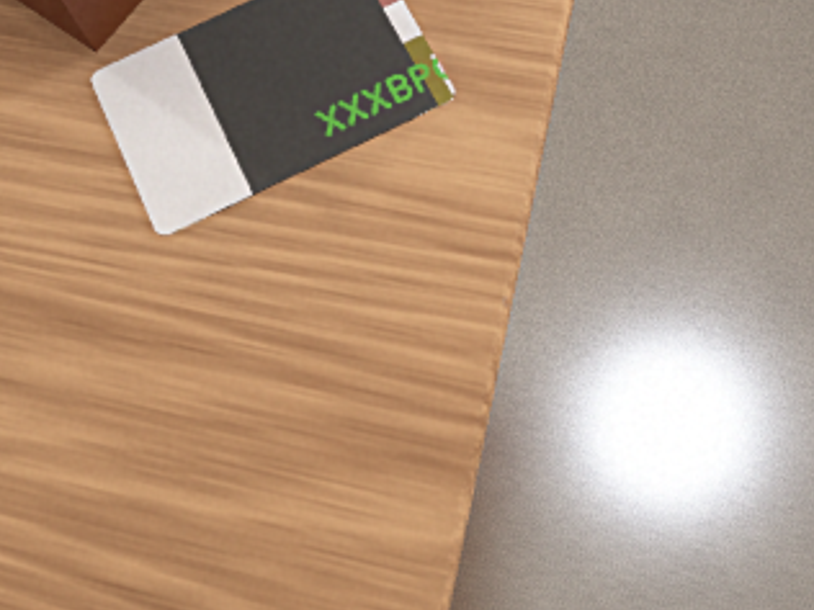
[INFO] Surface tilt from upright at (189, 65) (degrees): 90
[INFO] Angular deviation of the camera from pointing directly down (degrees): 17
